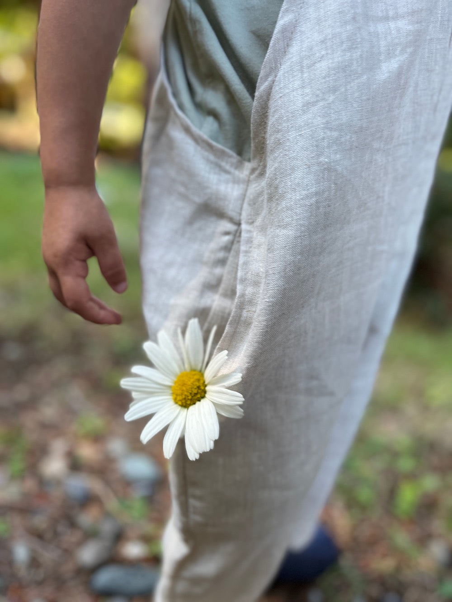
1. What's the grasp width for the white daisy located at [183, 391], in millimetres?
65 mm.
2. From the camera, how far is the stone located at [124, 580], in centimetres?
80.9 cm.
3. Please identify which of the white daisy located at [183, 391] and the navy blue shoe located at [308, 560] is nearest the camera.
The white daisy.
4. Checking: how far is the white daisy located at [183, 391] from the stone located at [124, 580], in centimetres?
39.1 cm.
